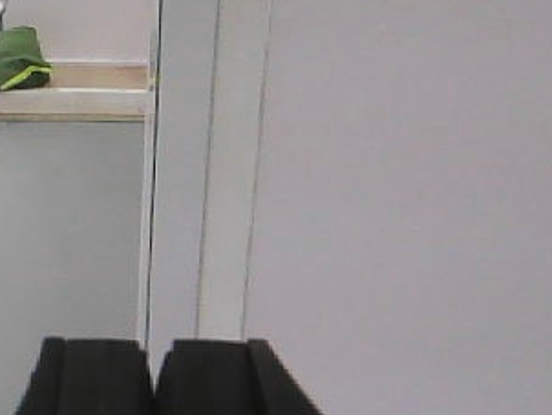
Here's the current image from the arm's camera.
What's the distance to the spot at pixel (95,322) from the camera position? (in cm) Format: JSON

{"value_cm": 171.5}

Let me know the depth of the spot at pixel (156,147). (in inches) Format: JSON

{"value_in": 20.4}

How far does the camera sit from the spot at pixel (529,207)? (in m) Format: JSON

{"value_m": 0.572}

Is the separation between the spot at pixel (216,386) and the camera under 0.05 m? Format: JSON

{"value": false}

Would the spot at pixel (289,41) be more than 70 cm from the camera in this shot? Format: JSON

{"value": false}

